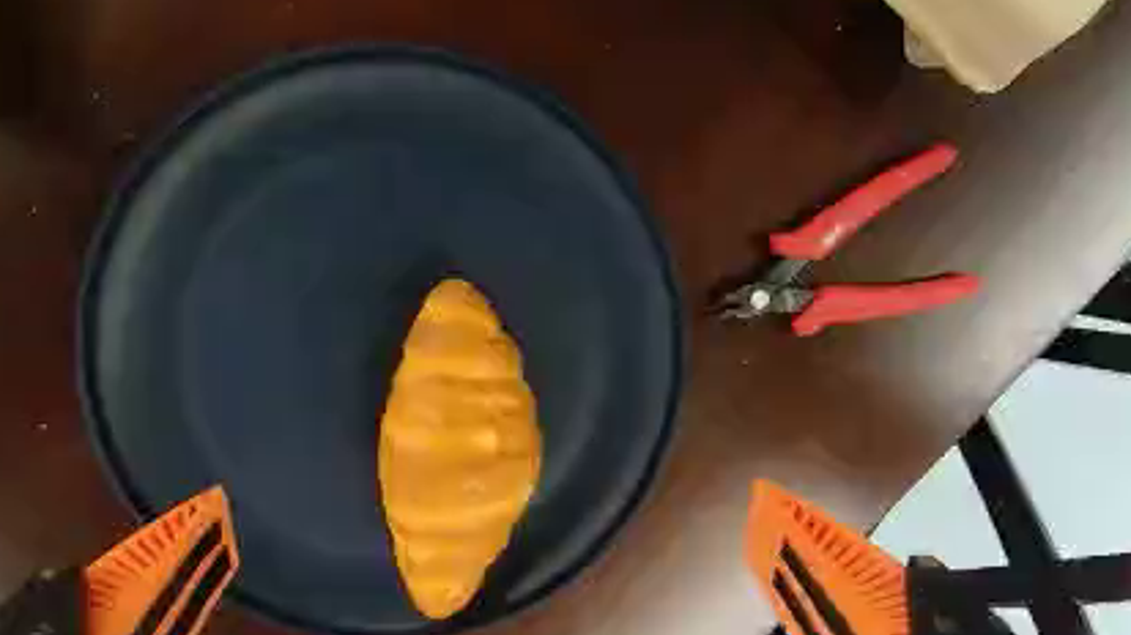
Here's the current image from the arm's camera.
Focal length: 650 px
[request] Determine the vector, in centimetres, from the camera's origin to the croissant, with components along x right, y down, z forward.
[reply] (-1.2, 2.5, 25.8)
